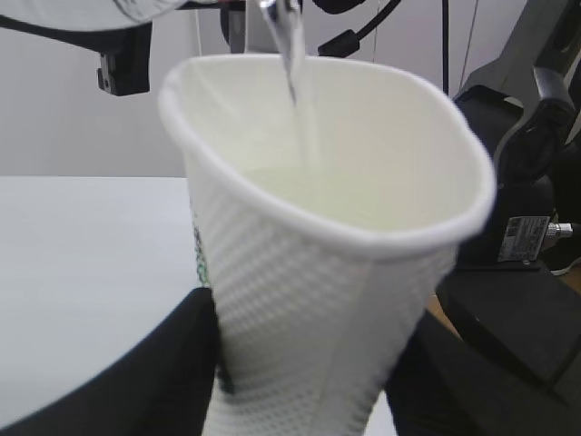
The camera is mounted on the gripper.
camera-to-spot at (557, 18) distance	34.2 centimeters
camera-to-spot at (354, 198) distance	13.0 centimeters
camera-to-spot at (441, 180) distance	10.0 centimeters
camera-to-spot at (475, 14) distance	202.1 centimeters
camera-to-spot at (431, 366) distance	8.3 centimeters
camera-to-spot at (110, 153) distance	103.6 centimeters
